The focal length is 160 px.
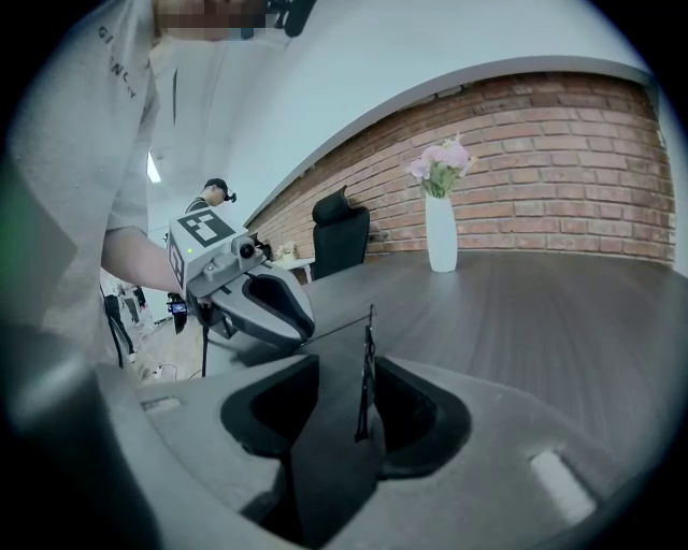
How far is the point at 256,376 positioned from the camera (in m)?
0.068

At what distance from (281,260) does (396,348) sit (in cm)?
164.0

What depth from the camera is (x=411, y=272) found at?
17.30 inches

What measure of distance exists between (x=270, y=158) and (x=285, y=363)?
67.39 inches

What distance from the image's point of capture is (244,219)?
2.099 meters

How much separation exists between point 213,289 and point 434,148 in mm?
474

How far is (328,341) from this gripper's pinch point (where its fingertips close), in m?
0.113

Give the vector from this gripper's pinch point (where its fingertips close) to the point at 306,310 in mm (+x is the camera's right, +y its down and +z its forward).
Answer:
(-37, -13, 69)

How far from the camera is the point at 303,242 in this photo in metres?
1.437

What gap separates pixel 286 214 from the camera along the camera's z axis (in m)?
1.517

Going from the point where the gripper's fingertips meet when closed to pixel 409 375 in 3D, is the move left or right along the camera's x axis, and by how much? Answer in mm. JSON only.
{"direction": "right", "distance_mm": 39}

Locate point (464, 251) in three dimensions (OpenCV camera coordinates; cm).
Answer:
(47.7, -9.3, 56.4)

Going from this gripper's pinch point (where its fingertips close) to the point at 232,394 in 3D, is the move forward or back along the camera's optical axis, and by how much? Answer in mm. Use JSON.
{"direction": "back", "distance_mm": 57}

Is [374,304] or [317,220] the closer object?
[374,304]

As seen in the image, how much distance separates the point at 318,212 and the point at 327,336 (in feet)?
2.983

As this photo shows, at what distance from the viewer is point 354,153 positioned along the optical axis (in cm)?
81.6

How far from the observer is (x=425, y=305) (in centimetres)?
24.8

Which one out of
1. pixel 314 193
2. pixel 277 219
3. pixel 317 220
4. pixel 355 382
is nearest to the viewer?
pixel 355 382

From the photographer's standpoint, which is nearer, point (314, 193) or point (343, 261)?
point (343, 261)

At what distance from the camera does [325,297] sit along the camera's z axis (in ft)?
1.251

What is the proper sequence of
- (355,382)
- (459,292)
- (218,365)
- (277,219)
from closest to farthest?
(355,382)
(218,365)
(459,292)
(277,219)

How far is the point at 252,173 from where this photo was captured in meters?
1.546

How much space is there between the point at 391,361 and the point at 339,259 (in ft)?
2.796

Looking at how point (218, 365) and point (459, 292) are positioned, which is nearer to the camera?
point (218, 365)

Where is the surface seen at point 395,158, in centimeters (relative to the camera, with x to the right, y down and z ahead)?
(24.0, -57.6, 68.0)

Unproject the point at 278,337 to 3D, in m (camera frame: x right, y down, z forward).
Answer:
(-0.065, 0.060, 0.143)

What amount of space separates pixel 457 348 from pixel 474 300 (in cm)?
12.7
